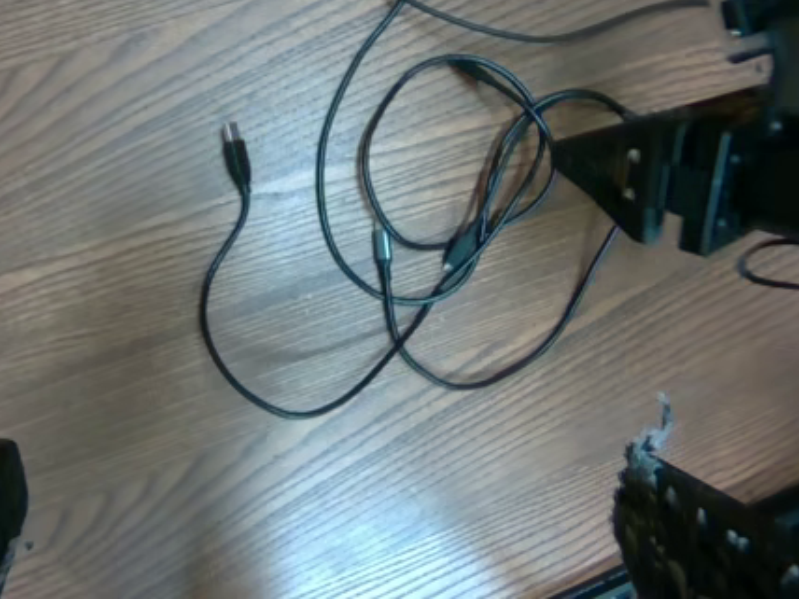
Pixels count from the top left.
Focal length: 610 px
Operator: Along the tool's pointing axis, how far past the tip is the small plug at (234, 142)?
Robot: Approximately 333 mm.
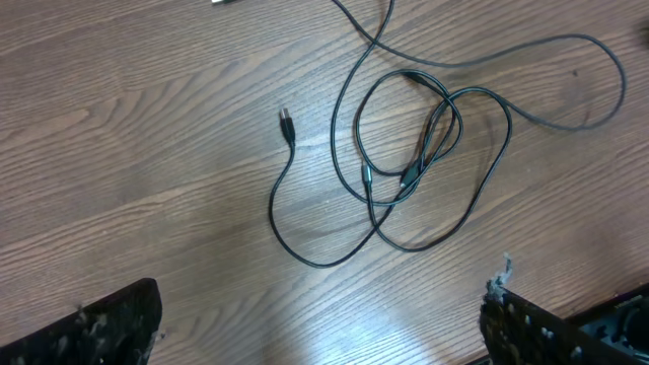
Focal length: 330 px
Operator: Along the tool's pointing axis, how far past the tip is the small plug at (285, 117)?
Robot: Approximately 340 mm.
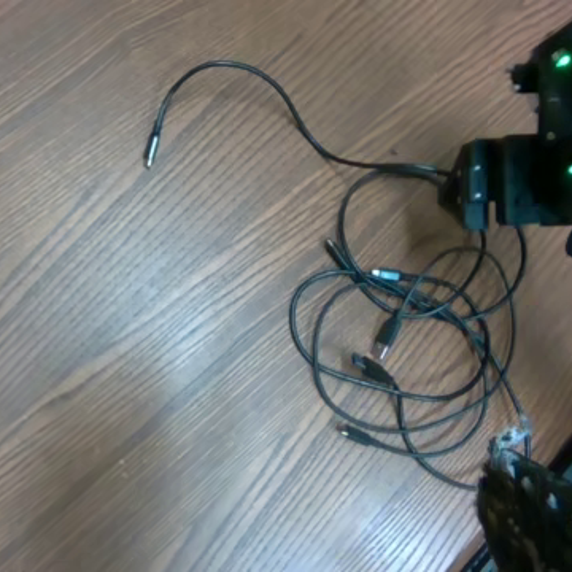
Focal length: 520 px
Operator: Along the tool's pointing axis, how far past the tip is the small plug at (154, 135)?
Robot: Approximately 424 mm.
